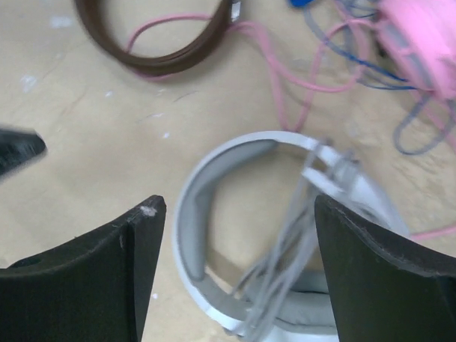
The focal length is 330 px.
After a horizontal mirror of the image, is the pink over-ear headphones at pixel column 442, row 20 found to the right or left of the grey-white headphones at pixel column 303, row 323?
left
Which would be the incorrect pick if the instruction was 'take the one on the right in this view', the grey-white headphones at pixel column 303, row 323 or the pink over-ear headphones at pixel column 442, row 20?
the grey-white headphones
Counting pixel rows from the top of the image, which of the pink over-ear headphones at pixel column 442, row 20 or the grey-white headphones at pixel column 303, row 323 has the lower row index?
the pink over-ear headphones
